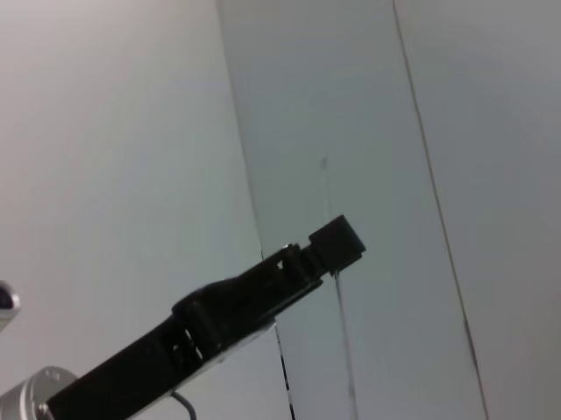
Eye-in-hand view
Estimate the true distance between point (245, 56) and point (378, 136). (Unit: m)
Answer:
about 0.324 metres
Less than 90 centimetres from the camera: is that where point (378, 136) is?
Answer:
yes
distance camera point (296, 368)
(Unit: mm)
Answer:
about 807 millimetres
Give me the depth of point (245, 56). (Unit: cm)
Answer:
about 82.5 centimetres
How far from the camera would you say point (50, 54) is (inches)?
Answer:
about 29.1 inches
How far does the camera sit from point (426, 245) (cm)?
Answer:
about 55.0 centimetres
